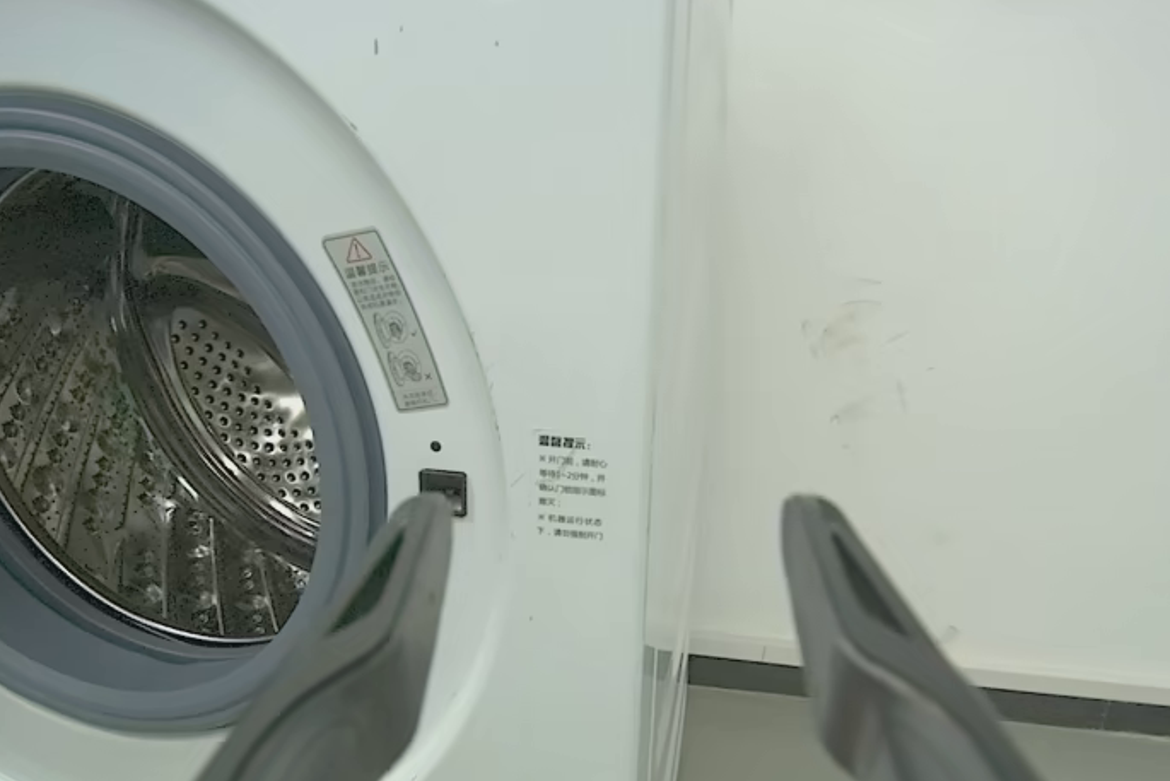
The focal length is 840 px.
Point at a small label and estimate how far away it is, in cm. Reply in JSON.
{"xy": [361, 257], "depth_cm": 36.7}
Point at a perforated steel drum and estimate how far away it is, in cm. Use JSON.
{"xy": [134, 419], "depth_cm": 83.1}
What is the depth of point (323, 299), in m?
0.379
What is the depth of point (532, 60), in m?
0.311
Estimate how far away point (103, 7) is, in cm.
34.8
